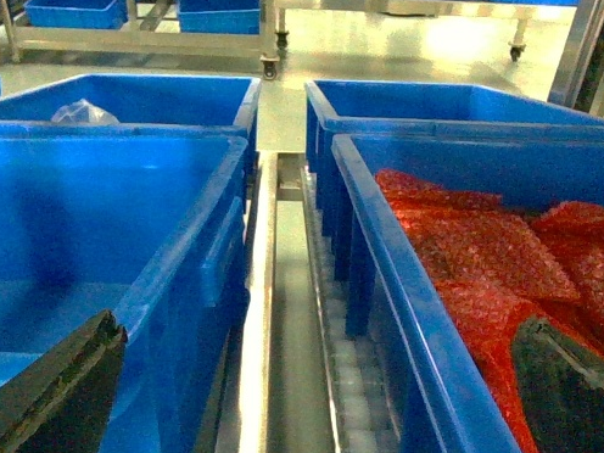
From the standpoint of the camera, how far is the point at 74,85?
0.86 m

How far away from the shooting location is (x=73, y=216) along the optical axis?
18.29 inches

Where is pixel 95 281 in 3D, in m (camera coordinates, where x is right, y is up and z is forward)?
(-0.214, -0.058, 0.494)

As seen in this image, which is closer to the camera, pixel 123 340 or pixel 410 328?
pixel 123 340

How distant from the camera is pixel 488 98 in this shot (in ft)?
2.97

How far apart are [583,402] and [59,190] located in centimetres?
47.1

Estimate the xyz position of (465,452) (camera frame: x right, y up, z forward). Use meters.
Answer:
(0.050, -0.069, 0.152)

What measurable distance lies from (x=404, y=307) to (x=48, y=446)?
16.9 cm

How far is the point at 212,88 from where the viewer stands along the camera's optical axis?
3.045ft

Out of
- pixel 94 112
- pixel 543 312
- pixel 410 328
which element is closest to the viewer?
pixel 410 328

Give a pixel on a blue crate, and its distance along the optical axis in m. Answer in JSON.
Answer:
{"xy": [414, 319], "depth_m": 0.208}

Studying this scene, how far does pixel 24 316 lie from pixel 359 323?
0.32 metres

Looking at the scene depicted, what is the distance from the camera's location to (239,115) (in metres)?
0.61

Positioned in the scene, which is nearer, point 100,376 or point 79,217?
point 100,376

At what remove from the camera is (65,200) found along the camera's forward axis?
45.9cm

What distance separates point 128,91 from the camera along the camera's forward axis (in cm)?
92.3

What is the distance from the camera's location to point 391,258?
251 mm

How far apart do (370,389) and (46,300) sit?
1.063 feet
